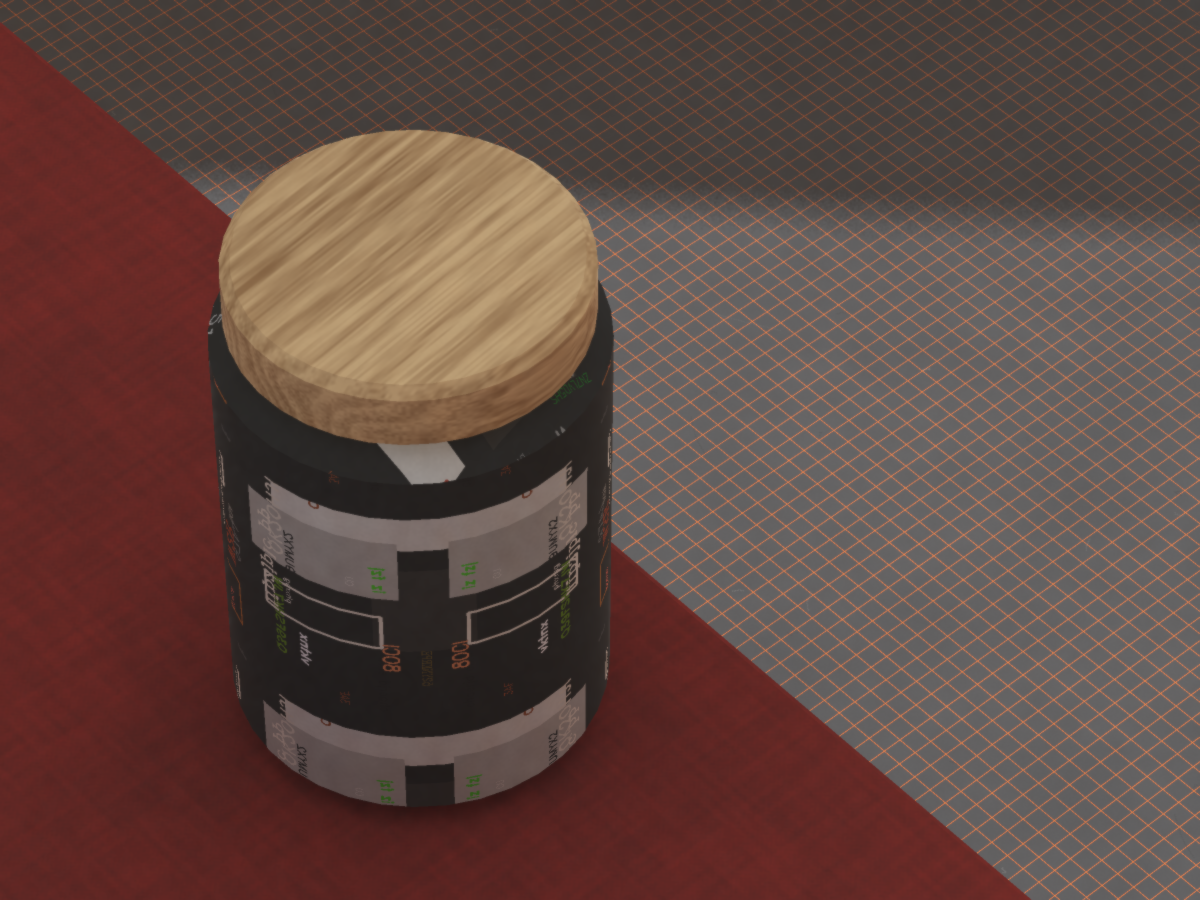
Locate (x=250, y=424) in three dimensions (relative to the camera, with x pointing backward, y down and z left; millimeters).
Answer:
(-839, -4, 61)

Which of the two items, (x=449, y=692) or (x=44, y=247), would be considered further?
(x=44, y=247)

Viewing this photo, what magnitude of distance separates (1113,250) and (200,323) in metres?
1.07

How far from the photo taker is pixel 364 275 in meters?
0.84

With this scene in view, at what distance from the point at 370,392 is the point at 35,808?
13.3cm

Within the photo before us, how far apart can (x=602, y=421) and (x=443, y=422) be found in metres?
0.04

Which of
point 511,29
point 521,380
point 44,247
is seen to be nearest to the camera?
point 521,380

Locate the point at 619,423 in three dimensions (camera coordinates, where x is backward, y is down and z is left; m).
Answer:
(-1.951, -0.011, -0.008)

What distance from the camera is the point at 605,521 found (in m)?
0.88

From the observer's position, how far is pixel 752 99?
2079mm

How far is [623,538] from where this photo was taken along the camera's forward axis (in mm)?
1910

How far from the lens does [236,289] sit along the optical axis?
32.82 inches

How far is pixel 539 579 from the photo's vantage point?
0.86 m

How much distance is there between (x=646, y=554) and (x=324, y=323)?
1.08 m

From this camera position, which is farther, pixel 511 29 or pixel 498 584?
pixel 511 29

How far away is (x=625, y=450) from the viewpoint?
6.370 feet

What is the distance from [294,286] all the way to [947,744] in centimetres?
103.3

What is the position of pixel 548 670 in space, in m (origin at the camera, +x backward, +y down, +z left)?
(-0.883, 0.040, 0.009)

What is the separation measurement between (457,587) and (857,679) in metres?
1.02

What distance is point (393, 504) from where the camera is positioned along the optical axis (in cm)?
83.4

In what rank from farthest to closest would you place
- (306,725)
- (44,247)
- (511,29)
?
(511,29) → (44,247) → (306,725)

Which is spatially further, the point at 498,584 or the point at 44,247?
the point at 44,247

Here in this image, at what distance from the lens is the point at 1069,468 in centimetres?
193.7
